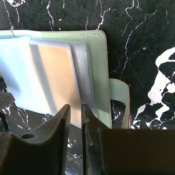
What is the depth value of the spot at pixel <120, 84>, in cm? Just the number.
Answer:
13.4
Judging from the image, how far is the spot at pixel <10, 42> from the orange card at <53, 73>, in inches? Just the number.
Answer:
2.3
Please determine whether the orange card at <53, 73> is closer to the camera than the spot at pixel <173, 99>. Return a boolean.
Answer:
False
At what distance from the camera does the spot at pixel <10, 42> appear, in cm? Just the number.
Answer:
16.2
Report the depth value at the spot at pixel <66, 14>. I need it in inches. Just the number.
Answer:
4.9
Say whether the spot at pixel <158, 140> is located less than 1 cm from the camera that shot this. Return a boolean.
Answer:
False
